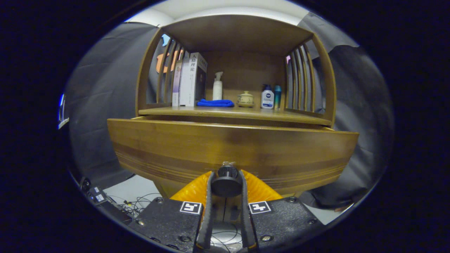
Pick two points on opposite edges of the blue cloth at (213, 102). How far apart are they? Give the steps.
True size ≈ 14.1 cm
Opposite edges: (197, 102), (233, 103)
Apparent size = √((233 − 197)² + (103 − 102)²) = 36 px
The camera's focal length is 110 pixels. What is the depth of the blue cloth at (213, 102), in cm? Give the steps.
Depth = focal length × true size / apparent size = 110 × 14.1 / 36 = 43.1 cm
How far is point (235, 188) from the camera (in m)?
0.102
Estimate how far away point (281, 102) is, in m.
0.541
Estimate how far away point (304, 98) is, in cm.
34.6
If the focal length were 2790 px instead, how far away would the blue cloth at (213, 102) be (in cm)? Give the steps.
Depth = focal length × true size / apparent size = 2790 × 14.1 / 36 = 1092.8 cm
